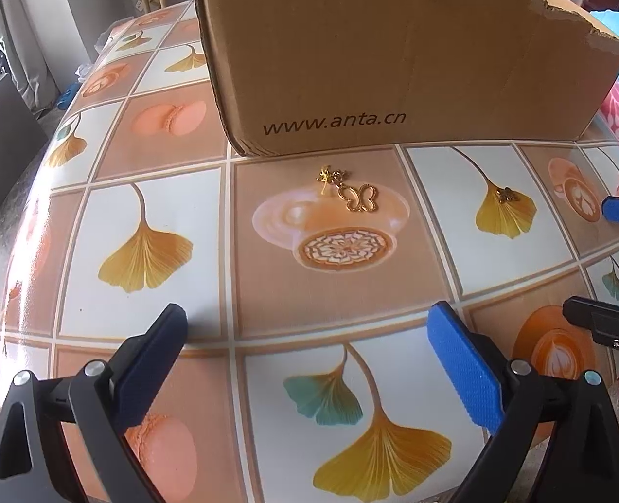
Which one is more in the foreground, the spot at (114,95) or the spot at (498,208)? the spot at (498,208)
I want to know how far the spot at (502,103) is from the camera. approx. 137mm
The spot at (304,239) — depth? approx. 139mm
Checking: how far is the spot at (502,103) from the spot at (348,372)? approx. 171mm
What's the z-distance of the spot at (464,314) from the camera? approx. 121mm
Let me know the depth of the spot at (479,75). approx. 118mm
